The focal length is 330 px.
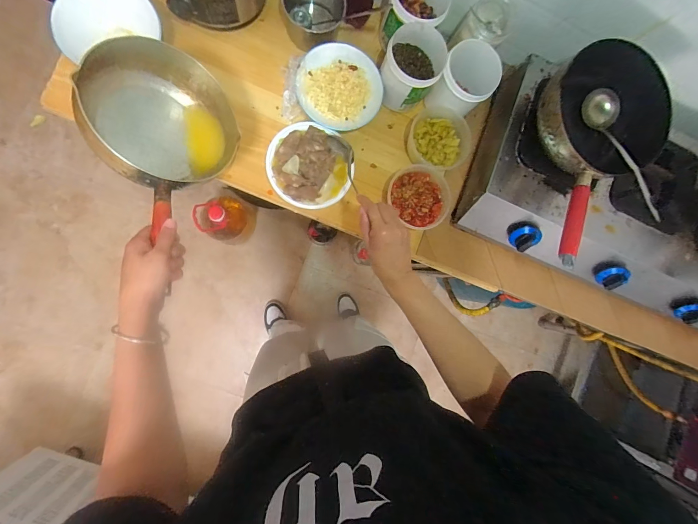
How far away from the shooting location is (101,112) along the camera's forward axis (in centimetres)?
46.8

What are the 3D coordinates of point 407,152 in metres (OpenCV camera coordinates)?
(0.125, -0.234, 0.708)

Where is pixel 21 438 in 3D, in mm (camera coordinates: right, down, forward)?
(-1191, 643, 1207)

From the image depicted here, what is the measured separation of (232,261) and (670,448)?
2059 mm

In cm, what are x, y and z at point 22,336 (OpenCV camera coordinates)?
(-119.9, 27.3, 121.8)

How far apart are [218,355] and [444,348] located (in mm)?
1108

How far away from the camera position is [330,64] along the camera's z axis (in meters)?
0.66

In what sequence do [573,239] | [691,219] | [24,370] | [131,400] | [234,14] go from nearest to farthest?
[131,400]
[573,239]
[234,14]
[691,219]
[24,370]

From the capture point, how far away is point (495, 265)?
0.74 m

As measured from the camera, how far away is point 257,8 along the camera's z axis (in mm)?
656

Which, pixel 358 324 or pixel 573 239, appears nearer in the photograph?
pixel 573 239

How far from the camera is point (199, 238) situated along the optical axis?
129.4cm

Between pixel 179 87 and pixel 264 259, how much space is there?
891 millimetres

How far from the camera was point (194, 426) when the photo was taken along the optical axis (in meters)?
1.25

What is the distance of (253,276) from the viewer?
1.37 m

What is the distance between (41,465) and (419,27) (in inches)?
58.38

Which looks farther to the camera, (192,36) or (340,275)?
(340,275)

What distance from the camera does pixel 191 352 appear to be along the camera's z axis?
1293 mm

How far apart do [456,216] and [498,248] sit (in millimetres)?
126

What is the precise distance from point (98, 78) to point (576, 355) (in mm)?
1904

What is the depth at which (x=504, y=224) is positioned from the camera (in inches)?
26.81

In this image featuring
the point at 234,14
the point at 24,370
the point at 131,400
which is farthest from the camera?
the point at 24,370

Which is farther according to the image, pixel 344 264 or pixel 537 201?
pixel 344 264
